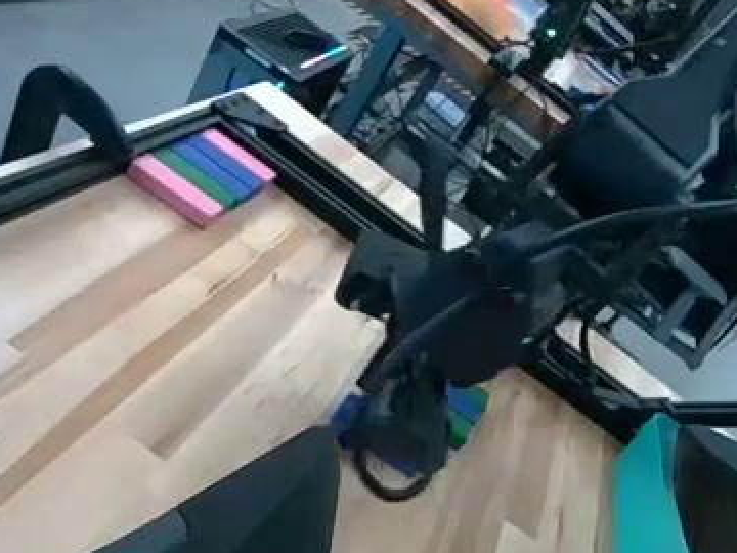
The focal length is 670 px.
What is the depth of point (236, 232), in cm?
56.8
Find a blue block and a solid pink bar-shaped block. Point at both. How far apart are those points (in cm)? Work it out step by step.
Blue block: pixel (187, 152), depth ≈ 58.1 cm
Solid pink bar-shaped block: pixel (150, 173), depth ≈ 53.2 cm
Difference across the image ≈ 3.2 cm
Depth difference = 58.1 - 53.2 = 4.9 cm
Total distance = √(difference across the image² + depth difference²) = √(3.2² + 4.9²) = 5.9 cm
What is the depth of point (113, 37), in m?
2.283
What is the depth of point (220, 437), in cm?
42.1
